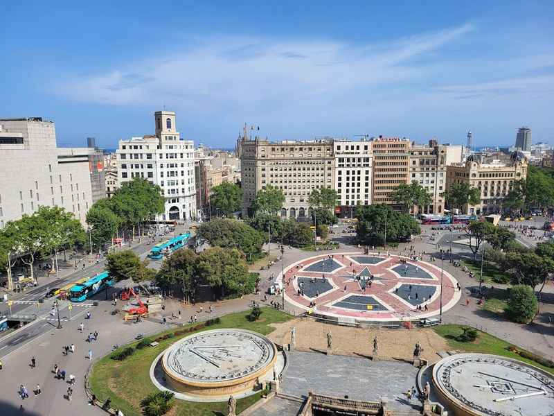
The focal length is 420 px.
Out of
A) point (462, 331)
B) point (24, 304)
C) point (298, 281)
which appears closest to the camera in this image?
point (462, 331)

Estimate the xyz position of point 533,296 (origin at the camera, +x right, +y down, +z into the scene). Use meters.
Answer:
(33.57, 11.55, 54.31)

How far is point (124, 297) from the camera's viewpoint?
63.2m

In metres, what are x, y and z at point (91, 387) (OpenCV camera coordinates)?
(-17.40, 16.82, 39.00)

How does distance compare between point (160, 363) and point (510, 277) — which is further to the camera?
point (510, 277)

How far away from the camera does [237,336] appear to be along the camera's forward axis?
46.4 m

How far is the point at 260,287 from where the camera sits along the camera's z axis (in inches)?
2714

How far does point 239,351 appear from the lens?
42.7 m

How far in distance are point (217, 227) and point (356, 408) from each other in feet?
163

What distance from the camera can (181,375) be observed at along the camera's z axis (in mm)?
37969

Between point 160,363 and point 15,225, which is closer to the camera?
point 160,363

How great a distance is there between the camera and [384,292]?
66875mm

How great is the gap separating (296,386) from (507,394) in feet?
59.4

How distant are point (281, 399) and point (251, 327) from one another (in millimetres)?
16548

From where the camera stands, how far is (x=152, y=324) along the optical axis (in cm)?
5441

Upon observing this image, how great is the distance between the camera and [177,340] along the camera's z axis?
4869cm

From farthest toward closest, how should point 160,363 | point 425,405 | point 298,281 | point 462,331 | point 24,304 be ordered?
point 298,281, point 24,304, point 462,331, point 160,363, point 425,405

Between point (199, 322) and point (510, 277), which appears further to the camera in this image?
point (510, 277)

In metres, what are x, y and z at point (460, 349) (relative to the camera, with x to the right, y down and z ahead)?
(20.37, 15.67, 46.16)

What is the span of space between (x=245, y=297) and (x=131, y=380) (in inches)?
1045

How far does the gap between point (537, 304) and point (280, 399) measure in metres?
40.1

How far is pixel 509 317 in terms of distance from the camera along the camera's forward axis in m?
55.8

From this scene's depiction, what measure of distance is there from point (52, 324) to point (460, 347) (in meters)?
50.3
